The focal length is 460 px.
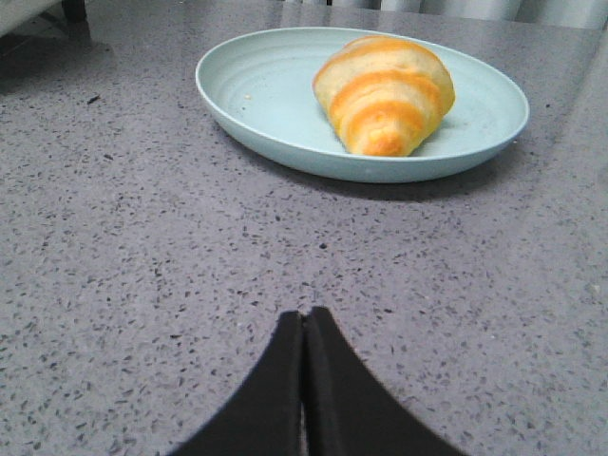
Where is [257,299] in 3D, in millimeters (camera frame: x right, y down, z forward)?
(-19, 31, 179)

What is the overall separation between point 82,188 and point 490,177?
21.6cm

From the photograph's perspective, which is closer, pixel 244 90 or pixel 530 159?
pixel 530 159

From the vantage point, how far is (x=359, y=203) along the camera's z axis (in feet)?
0.772

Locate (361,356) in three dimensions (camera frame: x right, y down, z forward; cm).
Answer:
(1.9, 4.8, 16.3)

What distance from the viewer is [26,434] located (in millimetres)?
133

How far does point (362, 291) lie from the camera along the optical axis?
18.7cm

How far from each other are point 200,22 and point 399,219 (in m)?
0.333

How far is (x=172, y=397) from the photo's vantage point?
0.146 metres

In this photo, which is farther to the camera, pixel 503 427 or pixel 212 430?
pixel 503 427

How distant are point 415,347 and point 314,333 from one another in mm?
82

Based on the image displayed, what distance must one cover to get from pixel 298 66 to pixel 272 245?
0.205 m

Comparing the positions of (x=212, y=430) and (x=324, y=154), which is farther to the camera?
(x=324, y=154)

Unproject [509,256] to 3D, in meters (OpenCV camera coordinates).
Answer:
(0.091, 0.017, 0.212)

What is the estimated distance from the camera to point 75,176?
234mm

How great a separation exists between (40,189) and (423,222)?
184 mm

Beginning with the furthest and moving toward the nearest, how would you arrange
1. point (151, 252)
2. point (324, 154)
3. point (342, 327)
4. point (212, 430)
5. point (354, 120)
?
point (354, 120), point (324, 154), point (151, 252), point (342, 327), point (212, 430)

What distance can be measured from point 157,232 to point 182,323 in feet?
0.177

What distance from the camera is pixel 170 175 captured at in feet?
0.793

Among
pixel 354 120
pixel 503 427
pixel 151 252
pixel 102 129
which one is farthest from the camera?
pixel 102 129

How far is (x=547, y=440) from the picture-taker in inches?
5.67

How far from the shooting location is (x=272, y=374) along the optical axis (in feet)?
0.273

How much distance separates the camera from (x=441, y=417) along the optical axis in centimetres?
14.7
